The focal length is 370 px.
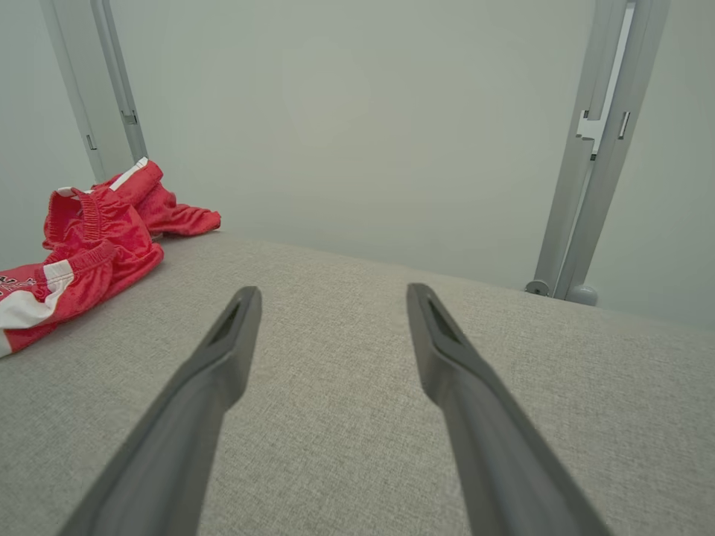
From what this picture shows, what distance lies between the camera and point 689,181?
503mm

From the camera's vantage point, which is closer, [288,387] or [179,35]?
[288,387]

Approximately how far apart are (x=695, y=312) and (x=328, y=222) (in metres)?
0.609

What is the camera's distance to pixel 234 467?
0.194 m

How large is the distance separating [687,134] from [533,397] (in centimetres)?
46.2

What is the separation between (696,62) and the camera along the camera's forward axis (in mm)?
451

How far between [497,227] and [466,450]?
60.6 centimetres

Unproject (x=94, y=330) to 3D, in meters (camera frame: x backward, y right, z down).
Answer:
(-0.299, -0.231, 0.055)

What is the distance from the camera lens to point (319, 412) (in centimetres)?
22.6

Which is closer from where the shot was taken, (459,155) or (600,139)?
(600,139)

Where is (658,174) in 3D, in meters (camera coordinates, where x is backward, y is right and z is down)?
(-0.515, 0.399, -0.124)

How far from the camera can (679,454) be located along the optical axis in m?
0.208

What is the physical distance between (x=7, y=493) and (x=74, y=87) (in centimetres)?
90.9

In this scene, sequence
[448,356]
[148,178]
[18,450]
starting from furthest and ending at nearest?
[148,178] > [18,450] > [448,356]

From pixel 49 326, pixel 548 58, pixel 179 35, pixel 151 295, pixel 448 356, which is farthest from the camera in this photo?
pixel 179 35

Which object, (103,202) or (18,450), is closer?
(18,450)

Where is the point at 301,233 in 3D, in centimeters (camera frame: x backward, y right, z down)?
(-81.5, -12.6, -7.7)

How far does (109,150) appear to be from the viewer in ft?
2.826

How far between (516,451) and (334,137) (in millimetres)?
682

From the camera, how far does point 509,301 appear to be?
0.357m

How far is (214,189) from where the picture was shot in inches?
34.53

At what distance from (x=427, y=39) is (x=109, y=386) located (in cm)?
59.8

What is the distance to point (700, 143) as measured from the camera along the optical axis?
0.481 m
